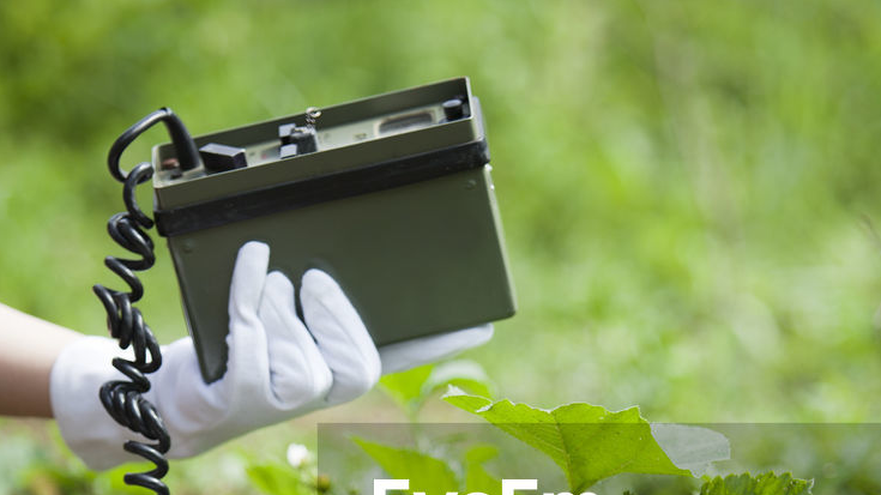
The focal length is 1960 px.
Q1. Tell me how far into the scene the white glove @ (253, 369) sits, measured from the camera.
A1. About 98.5 cm.

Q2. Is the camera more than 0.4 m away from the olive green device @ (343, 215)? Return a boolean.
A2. True

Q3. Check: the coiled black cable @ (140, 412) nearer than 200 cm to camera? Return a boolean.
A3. True

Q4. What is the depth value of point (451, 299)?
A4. About 99.5 cm.

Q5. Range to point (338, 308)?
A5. About 98.8 cm.

